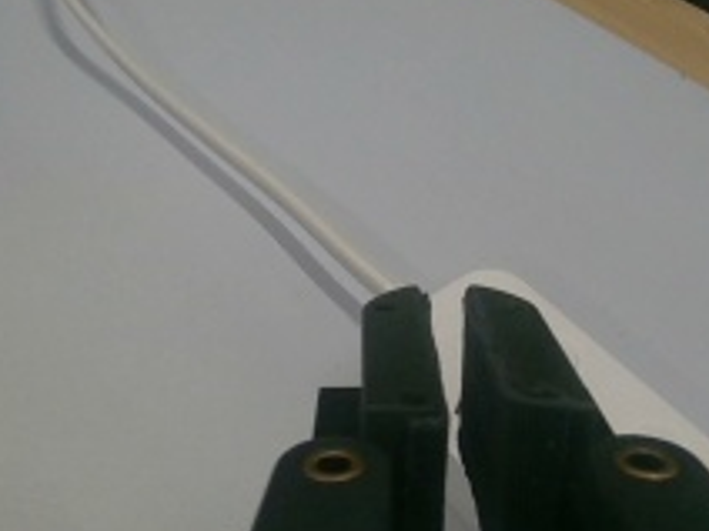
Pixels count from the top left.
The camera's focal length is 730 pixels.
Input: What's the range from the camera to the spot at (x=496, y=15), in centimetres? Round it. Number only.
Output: 44
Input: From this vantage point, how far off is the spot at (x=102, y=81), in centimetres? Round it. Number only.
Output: 39
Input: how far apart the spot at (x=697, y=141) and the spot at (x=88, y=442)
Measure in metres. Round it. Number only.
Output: 0.31
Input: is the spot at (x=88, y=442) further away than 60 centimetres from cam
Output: no
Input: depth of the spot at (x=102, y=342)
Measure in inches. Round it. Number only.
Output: 11
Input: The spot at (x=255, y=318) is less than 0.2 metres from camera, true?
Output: no
